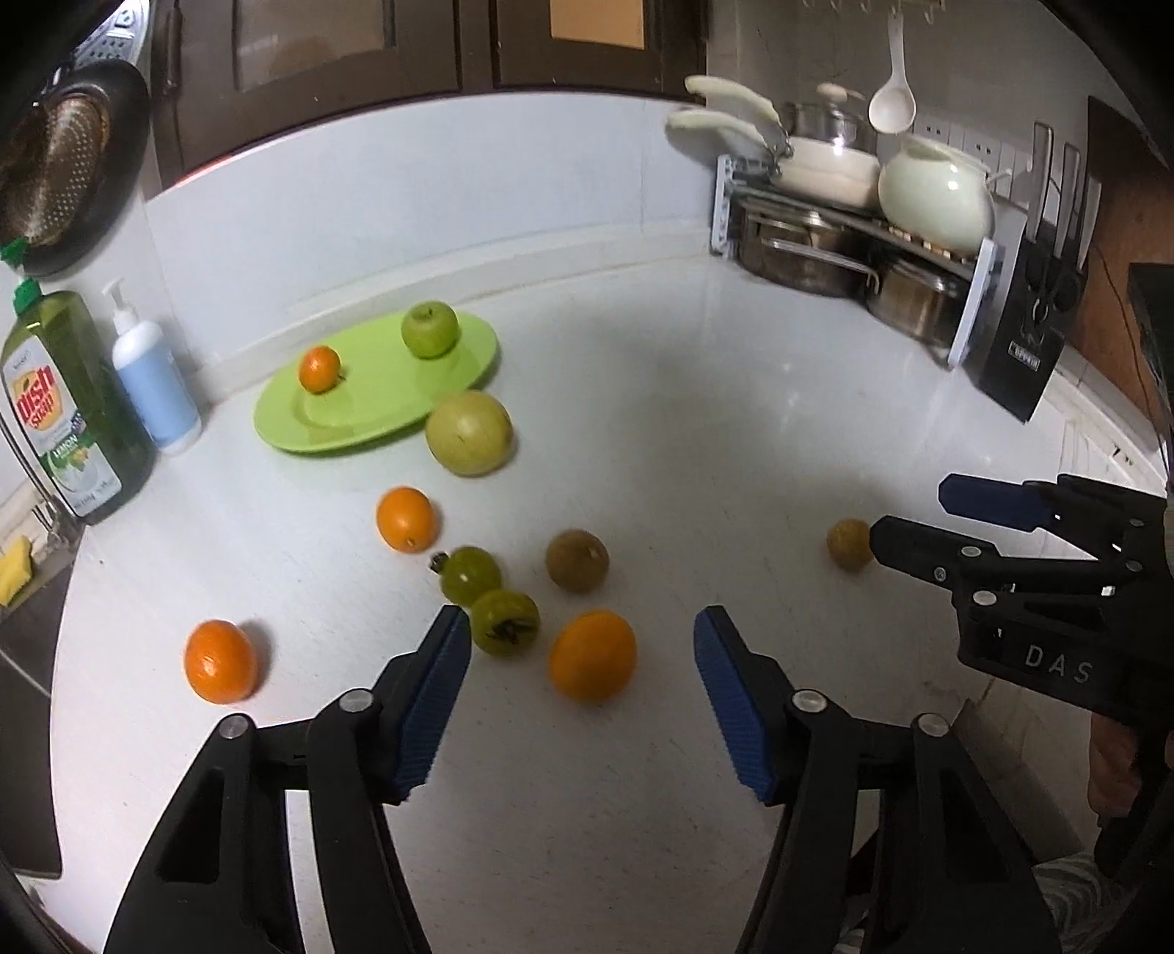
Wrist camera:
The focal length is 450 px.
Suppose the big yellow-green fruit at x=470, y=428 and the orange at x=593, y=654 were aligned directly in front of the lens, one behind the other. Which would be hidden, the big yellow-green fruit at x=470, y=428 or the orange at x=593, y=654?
The big yellow-green fruit
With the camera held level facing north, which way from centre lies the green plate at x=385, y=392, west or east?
West
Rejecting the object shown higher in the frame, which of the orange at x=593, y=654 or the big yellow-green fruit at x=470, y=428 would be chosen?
The orange
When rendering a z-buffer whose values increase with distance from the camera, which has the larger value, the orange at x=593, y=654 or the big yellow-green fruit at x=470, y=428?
The big yellow-green fruit
